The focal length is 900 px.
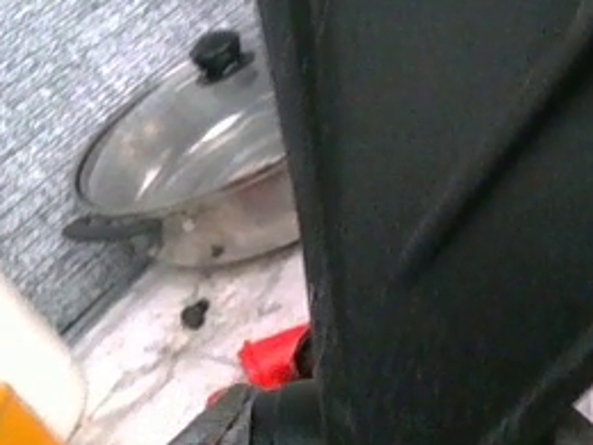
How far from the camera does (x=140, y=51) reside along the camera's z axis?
769 mm

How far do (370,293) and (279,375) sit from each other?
37.6cm

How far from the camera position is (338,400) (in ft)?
0.35

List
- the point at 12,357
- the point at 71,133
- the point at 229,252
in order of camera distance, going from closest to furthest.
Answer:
the point at 12,357 → the point at 229,252 → the point at 71,133

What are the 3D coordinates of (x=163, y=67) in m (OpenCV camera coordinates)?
(-0.109, -0.128, 0.783)

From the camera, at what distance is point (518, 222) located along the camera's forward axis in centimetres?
9.5

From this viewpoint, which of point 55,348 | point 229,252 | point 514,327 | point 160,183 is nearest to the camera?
point 514,327

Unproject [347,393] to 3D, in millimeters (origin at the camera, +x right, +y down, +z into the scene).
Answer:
(6, 21, 108)

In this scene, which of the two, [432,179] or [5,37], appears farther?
[5,37]

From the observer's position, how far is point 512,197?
9.5 cm

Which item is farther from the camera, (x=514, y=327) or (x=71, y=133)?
(x=71, y=133)

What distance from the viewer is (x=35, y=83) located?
2.335 ft

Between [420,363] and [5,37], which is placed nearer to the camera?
[420,363]

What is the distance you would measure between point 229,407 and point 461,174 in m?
0.06

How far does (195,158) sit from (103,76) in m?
0.11

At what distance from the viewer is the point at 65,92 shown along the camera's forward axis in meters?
0.73

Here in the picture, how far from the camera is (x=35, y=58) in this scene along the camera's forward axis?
71.1cm

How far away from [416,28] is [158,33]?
2.321 ft

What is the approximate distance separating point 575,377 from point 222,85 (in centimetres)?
58.6

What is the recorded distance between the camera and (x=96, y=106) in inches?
29.37

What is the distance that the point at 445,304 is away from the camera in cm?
10.1

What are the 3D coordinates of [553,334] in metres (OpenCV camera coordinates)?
(0.028, 0.012, 0.096)
